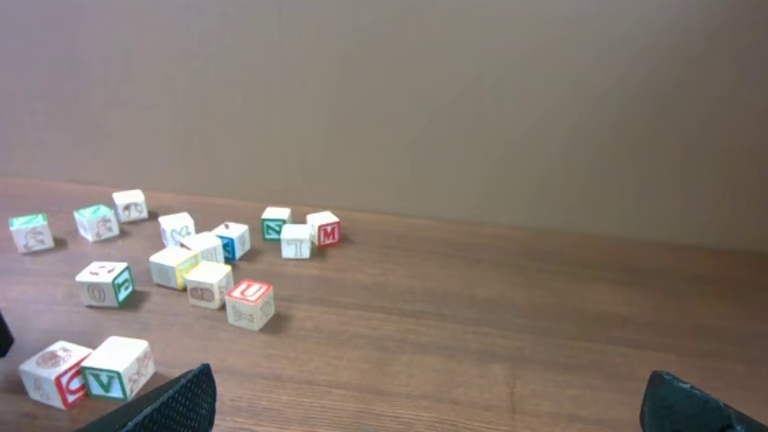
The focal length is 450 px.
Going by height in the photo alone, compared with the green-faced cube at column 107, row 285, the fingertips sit lower.
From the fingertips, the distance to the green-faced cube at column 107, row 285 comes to 407 mm.
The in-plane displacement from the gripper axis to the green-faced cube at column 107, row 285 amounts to 285 mm left and 133 mm down.
